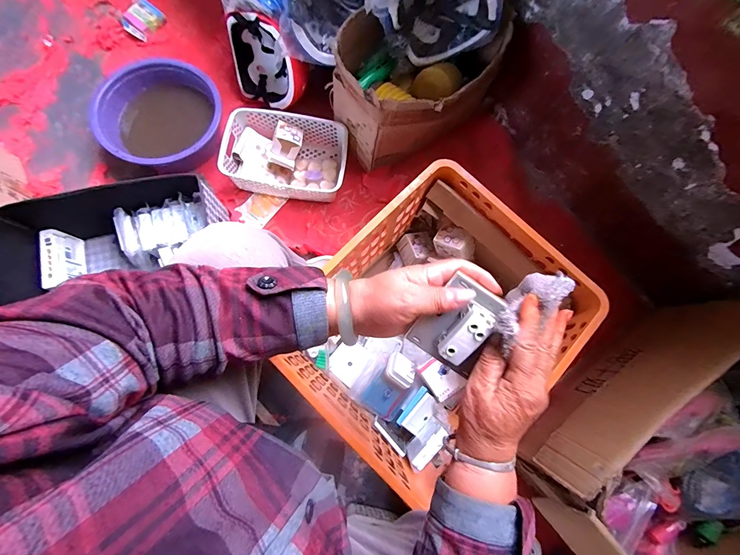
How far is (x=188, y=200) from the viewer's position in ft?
2.517

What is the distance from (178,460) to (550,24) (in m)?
0.915

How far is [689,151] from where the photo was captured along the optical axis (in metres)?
0.610

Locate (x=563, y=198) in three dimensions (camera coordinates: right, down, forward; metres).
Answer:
(0.529, -0.215, 0.909)

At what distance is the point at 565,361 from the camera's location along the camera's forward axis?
0.542 meters

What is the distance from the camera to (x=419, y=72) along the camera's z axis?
758mm

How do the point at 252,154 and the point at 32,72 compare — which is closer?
the point at 252,154

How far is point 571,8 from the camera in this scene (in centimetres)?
62.2

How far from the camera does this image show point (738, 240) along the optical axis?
630 millimetres

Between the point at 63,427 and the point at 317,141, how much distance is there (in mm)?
861

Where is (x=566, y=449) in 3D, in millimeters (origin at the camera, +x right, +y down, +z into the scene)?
(343, 299, 580)

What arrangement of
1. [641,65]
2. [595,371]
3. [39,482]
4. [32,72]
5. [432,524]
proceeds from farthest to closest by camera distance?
[32,72]
[595,371]
[641,65]
[432,524]
[39,482]

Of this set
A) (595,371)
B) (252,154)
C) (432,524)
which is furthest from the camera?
(252,154)

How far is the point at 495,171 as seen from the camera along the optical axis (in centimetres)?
86.8

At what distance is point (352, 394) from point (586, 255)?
71.8 cm

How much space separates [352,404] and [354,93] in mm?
660

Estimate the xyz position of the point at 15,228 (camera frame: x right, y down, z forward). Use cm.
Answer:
(-74.8, -10.3, 70.2)

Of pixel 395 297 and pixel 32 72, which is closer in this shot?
pixel 395 297

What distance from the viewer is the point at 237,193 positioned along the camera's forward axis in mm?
878

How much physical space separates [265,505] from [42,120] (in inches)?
48.40

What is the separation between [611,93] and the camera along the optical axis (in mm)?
655

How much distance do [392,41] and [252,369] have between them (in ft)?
2.340
